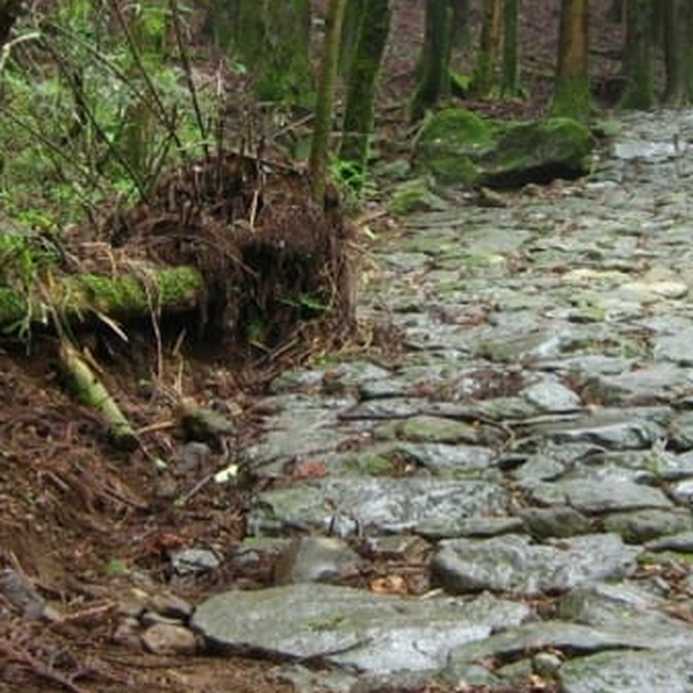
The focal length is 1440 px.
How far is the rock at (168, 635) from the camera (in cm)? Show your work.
Edges: (138, 634), (199, 642)
Physical span ≈ 16.6 cm
Span in pixels = √((199 - 138)² + (642 - 634)²) = 62 px
Distance from the camera = focal length × physical span / span in pixels = 1440 × 16.6 / 62 = 385.5 cm
